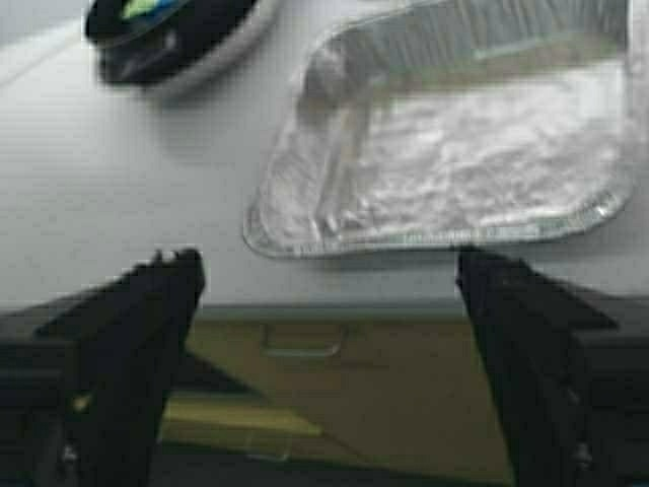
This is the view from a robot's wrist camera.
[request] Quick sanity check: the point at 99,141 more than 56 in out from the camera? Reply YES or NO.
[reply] NO
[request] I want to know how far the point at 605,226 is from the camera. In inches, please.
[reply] around 16 in
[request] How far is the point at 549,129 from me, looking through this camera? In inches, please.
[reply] around 18 in
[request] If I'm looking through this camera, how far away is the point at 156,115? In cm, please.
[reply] around 71 cm
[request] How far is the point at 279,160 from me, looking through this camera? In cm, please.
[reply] around 53 cm
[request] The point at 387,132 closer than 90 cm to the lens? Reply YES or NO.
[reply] YES
